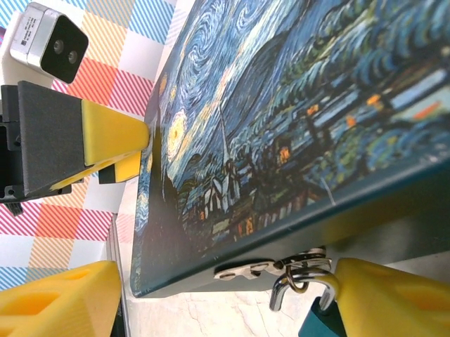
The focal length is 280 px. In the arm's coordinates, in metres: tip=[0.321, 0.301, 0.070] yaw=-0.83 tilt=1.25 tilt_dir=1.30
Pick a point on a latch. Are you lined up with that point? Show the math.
Latch: at (243, 269)
Where the gripper would land if it went straight down: (226, 273)
Offset right in the picture ≈ 0.021 m
Offset up in the picture ≈ -0.002 m
Picture right, in the arm's axes = (cos(yaw), sin(yaw)) = (cos(-0.83), sin(-0.83)) = (0.675, -0.738)
Picture up, in the arm's axes = (-sin(yaw), cos(yaw)) = (0.738, 0.675)
Move = offset right × picture right + offset up × picture up = 0.021 × (0.675, -0.738) + (-0.002) × (0.738, 0.675) = (0.013, -0.017) m
Target = tip + move = (0.321, 0.301) + (0.013, -0.017) = (0.334, 0.284) m
Distance to move = √(0.013² + (-0.017)²) = 0.021 m
Lined up (within 0.02 m)? 0.021 ≥ 0.02, so no
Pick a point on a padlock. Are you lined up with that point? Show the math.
Padlock: at (318, 325)
Where the gripper would land if it went straight down: (226, 273)
Offset right in the picture ≈ 0.011 m
Offset up in the picture ≈ -0.016 m
Picture right, in the arm's axes = (cos(yaw), sin(yaw)) = (cos(-0.83), sin(-0.83)) = (0.675, -0.738)
Picture up, in the arm's axes = (-sin(yaw), cos(yaw)) = (0.738, 0.675)
Move = offset right × picture right + offset up × picture up = 0.011 × (0.675, -0.738) + (-0.016) × (0.738, 0.675) = (-0.004, -0.019) m
Target = tip + move = (0.321, 0.301) + (-0.004, -0.019) = (0.317, 0.282) m
Distance to move = √((-0.004)² + (-0.019)²) = 0.019 m
Lined up (within 0.02 m)? 0.019 < 0.02, so yes
